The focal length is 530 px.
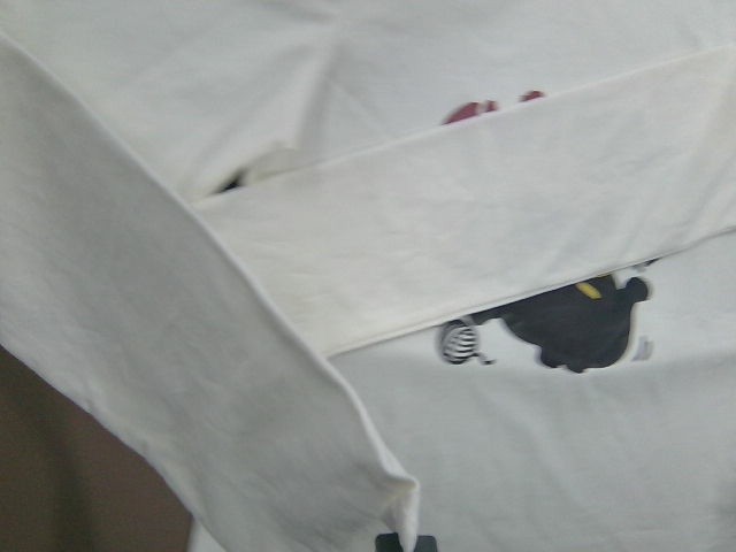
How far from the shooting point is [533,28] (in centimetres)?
37.9

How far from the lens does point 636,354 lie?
0.43 m

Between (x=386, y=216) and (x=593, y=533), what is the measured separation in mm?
307

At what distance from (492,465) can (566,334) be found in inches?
4.40

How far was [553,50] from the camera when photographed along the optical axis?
1.268 feet

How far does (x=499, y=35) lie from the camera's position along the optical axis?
0.37 meters

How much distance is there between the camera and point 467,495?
1.258 ft

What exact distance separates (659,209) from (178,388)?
386 millimetres

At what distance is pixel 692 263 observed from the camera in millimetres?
445

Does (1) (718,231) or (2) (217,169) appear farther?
(1) (718,231)

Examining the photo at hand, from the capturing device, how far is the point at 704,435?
18.30 inches

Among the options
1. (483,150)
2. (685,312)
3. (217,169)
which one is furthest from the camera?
(685,312)

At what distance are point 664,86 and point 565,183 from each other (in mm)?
125

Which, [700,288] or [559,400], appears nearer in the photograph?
[559,400]

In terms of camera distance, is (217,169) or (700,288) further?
(700,288)

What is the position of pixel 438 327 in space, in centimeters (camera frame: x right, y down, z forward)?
(4.8, 3.3, 36.8)

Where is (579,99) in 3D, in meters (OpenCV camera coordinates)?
(0.156, -0.133, 0.397)

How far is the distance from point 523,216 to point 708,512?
1.084ft

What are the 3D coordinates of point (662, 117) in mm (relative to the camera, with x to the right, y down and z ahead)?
(235, -129, 427)

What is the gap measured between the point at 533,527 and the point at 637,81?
353mm

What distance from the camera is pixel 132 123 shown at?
0.967 feet

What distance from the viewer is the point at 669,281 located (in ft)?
1.43

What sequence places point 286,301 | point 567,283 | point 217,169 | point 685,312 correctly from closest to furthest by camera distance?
1. point 217,169
2. point 286,301
3. point 567,283
4. point 685,312
